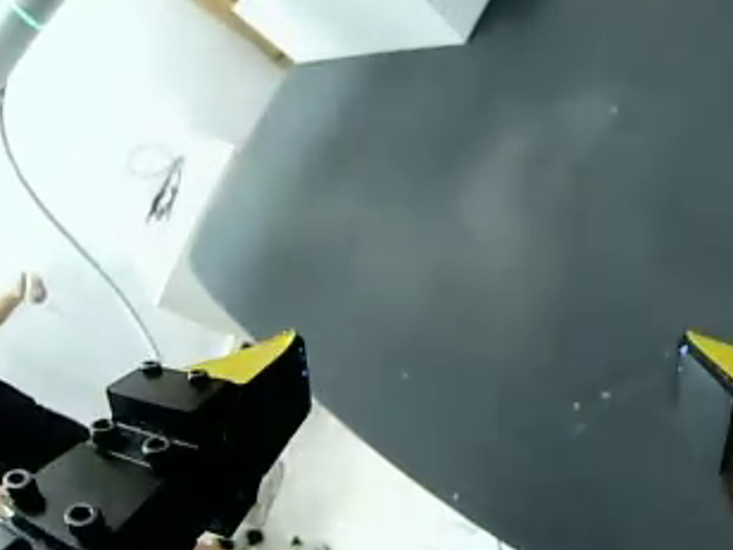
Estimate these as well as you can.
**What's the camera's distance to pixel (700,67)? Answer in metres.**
0.261 metres

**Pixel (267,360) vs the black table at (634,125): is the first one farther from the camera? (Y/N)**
N

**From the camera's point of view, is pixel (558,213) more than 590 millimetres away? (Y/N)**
N

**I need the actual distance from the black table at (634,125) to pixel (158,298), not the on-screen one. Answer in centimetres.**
117.1 centimetres

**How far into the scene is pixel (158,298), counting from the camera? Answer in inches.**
47.4 inches

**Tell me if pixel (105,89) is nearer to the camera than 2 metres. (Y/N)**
Y

